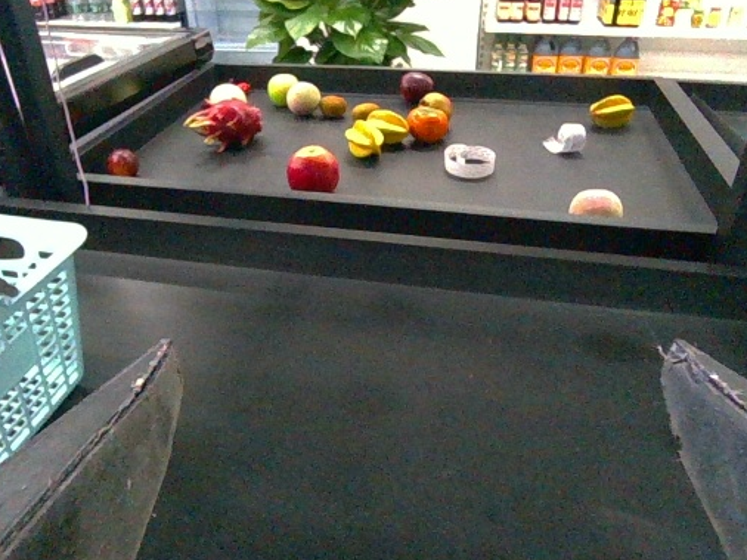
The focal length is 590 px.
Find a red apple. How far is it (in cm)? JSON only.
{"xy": [312, 164], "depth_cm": 105.4}
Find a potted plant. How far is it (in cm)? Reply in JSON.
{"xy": [309, 22], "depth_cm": 228.6}
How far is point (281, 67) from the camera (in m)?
1.626
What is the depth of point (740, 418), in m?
0.081
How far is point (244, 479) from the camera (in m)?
0.578
